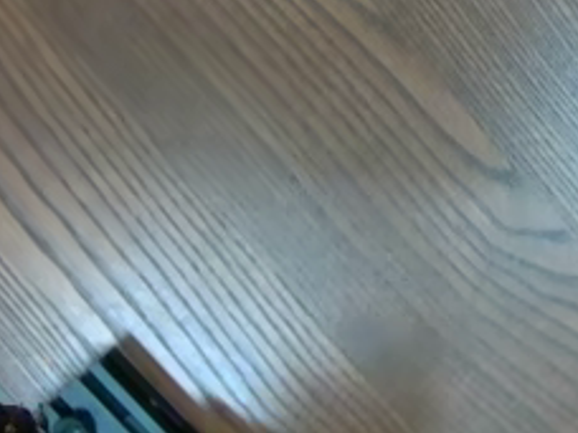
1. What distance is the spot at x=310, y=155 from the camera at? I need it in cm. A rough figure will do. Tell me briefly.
About 39cm.
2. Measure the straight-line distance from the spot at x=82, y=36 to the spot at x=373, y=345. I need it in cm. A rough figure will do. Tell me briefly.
roughly 20cm
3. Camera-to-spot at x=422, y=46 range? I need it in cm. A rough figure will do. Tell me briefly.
Looks like 37cm.
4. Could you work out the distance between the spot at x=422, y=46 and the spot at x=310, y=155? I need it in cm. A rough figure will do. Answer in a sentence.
It's about 7cm.
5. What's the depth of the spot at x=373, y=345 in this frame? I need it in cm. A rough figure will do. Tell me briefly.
About 41cm from the camera.
